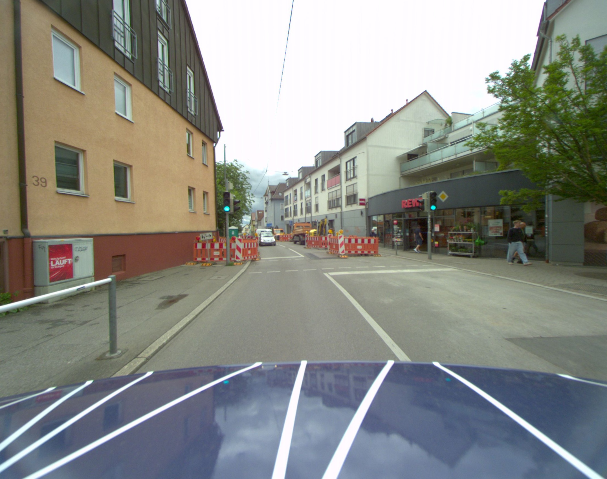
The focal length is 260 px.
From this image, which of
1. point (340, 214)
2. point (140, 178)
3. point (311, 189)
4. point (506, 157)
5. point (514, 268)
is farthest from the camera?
point (311, 189)

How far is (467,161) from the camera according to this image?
1940cm

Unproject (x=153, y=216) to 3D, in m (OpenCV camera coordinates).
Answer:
(-5.65, -0.89, 9.70)

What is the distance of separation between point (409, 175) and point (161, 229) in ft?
72.9

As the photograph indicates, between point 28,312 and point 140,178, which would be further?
point 140,178

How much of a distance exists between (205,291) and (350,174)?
2378 centimetres

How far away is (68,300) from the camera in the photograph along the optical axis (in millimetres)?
6133

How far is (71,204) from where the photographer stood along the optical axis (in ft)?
21.5

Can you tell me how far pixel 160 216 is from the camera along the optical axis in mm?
10113

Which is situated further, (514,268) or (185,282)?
(514,268)

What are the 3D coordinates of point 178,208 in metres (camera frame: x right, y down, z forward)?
(-5.53, -1.39, 11.35)

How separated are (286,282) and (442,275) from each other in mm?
5483

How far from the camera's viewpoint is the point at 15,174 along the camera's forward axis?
526 centimetres

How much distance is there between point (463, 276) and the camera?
896 centimetres

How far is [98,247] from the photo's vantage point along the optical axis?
286 inches

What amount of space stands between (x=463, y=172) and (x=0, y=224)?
2615 centimetres

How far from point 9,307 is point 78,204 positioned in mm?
2723

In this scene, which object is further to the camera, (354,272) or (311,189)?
(311,189)

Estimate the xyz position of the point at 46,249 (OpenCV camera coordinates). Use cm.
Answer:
(-560, 21, 562)

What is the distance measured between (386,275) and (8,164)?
10319 mm

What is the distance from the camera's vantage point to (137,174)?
8881 millimetres

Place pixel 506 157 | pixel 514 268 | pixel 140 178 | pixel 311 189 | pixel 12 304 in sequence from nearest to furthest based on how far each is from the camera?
pixel 12 304, pixel 506 157, pixel 140 178, pixel 514 268, pixel 311 189

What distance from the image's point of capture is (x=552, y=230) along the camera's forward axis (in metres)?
11.0
